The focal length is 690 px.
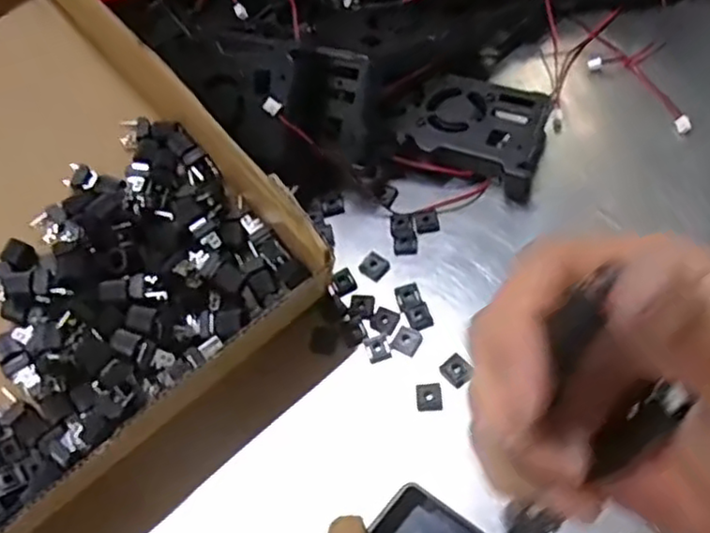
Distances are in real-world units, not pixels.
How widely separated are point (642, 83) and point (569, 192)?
0.10 m

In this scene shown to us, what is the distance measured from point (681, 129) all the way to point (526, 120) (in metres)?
0.09

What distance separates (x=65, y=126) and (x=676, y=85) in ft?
1.70

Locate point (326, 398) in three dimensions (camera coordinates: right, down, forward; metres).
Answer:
(-0.014, 0.068, 0.357)

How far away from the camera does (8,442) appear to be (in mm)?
345

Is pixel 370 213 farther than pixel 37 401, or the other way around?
pixel 370 213

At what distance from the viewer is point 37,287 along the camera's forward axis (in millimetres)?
352

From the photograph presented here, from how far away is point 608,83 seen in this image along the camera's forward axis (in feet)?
1.44

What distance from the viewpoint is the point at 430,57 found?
44.7cm

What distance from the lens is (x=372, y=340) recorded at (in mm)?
362

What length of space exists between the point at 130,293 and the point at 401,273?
0.14 meters

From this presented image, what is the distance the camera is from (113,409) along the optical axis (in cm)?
33.2

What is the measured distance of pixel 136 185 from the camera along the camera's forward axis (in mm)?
392

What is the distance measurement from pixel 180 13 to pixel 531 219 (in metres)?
0.28

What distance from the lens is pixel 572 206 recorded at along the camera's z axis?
394 mm

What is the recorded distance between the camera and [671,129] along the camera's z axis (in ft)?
1.33

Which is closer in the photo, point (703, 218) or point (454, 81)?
point (703, 218)

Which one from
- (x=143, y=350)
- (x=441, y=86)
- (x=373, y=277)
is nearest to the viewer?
(x=143, y=350)

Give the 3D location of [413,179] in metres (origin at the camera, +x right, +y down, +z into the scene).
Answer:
(0.035, -0.052, 0.413)

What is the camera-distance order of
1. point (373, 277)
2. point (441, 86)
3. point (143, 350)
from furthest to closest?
point (441, 86), point (373, 277), point (143, 350)

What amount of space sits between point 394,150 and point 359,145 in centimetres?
2.3

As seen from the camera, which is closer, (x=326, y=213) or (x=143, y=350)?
(x=143, y=350)

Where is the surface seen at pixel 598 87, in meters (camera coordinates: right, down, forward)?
(0.156, -0.114, 0.439)
